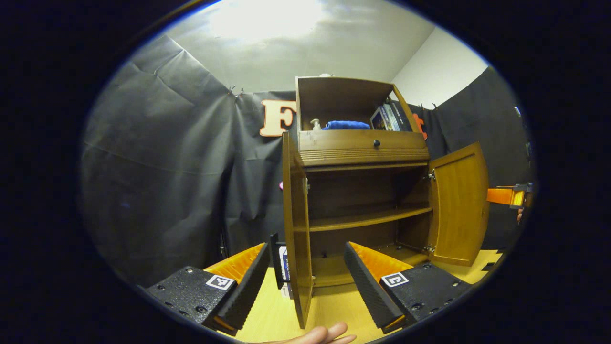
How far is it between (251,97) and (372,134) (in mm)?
894

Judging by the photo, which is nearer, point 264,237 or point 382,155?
point 382,155

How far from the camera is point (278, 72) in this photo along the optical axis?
1.664 metres

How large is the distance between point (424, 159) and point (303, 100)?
723 mm

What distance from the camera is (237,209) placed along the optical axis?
0.692 meters

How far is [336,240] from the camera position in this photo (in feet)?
2.501

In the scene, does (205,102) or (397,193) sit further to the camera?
(397,193)

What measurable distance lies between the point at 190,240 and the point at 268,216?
1.493 feet

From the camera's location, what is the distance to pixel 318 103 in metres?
0.824

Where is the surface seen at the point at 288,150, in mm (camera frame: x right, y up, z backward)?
(-26, 43, -233)

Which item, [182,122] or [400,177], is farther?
[400,177]

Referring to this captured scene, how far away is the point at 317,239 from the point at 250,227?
1.203 feet

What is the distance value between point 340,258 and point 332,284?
0.285 meters

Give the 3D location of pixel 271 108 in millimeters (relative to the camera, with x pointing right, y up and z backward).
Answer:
(-225, 502, -920)

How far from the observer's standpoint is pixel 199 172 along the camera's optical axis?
1.744 feet

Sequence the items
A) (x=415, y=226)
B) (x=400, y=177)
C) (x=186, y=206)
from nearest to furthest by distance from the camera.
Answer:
1. (x=186, y=206)
2. (x=415, y=226)
3. (x=400, y=177)

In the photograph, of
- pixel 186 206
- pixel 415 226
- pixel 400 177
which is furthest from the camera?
pixel 400 177

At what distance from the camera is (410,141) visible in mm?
499

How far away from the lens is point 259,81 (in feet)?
5.819

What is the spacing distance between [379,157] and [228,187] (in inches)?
26.96

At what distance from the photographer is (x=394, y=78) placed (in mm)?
1697

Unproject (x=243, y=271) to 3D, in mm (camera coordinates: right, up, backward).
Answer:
(-49, -87, -91)

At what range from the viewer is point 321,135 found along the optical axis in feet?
1.696
